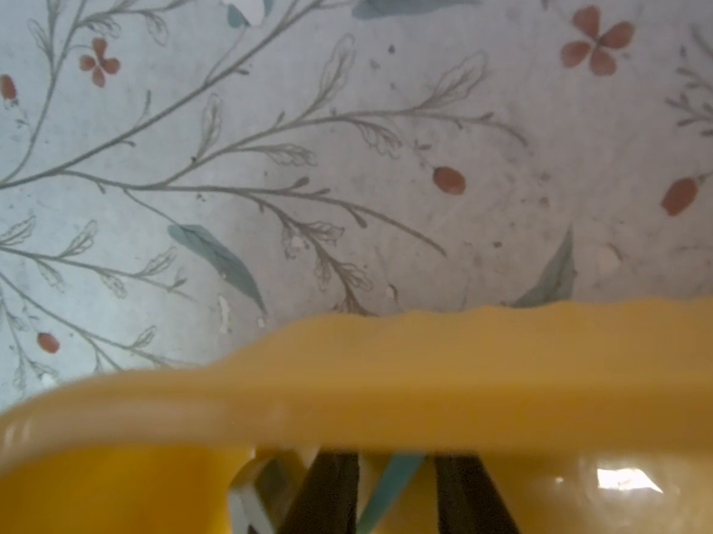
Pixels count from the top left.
> What's the depth to the spot at x=405, y=19?
[A] 92 millimeters
[B] 42 millimeters
[C] 19 millimeters
A
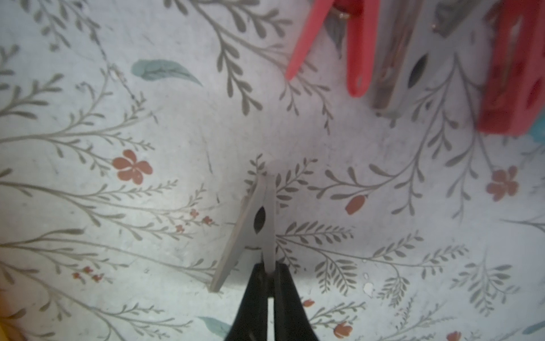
> What's the depth to the spot at x=451, y=329?
[A] 248 millimeters
[B] 33 millimeters
[C] 65 millimeters
[D] 127 millimeters
D
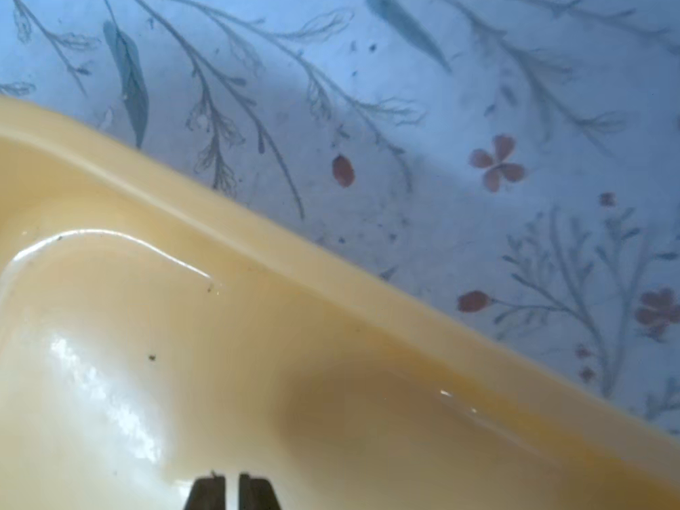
> What's the depth to the spot at x=60, y=342?
[A] 214 millimeters
[B] 115 millimeters
B
